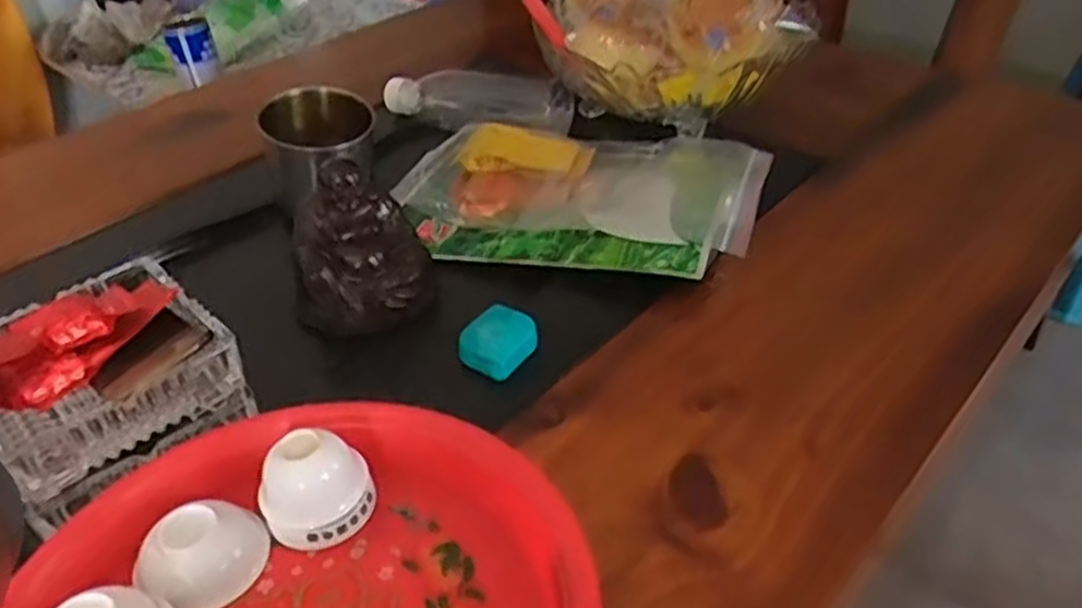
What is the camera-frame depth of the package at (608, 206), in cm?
62.5
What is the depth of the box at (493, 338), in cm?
50.6
